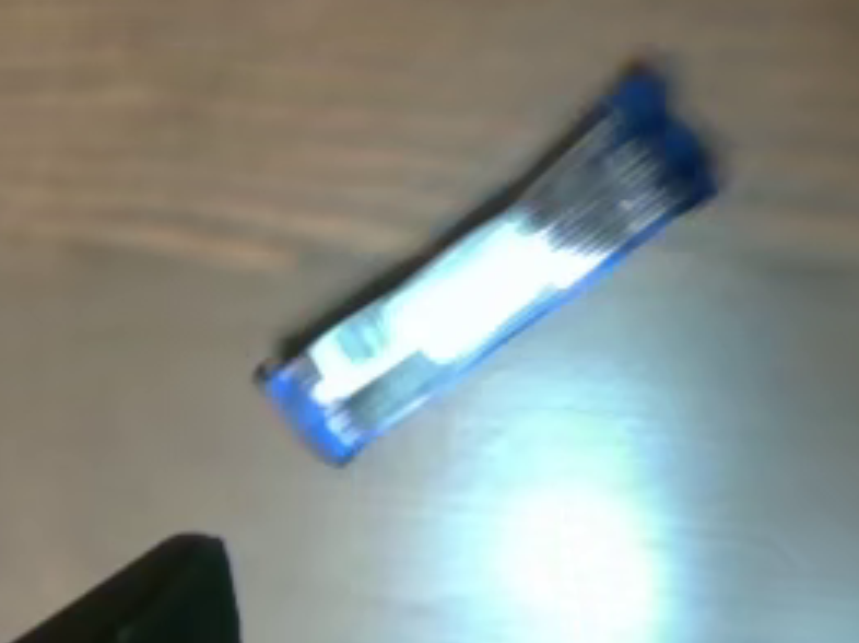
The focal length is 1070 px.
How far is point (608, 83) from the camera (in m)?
0.287
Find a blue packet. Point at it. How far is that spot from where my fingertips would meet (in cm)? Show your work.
Where the fingertips would meet: at (556, 591), depth ≈ 9.5 cm
Blue packet: at (621, 178), depth ≈ 27.1 cm
Ahead = object depth - fingertip depth = 27.1 - 9.5 = 17.6 cm
Right of the fingertips ≈ 1.5 cm
Down from the fingertips ≈ -4.3 cm
Straight-line distance = √(ahead² + right² + down²) = √(17.6² + 1.5² + (-4.3)²) = 18.2 cm
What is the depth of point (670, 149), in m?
0.277
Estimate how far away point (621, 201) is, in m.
0.271
